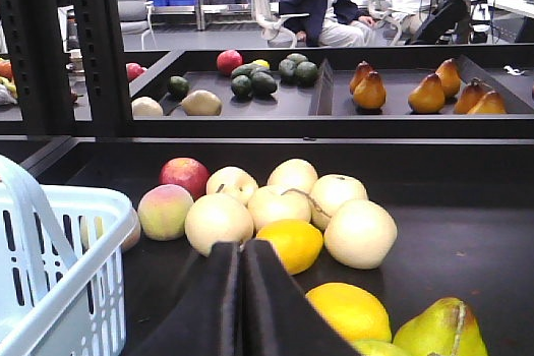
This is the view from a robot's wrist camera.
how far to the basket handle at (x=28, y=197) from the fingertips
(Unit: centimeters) roughly 23.5cm
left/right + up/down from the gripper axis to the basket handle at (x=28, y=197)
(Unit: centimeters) 12.8cm left / 6.9cm down
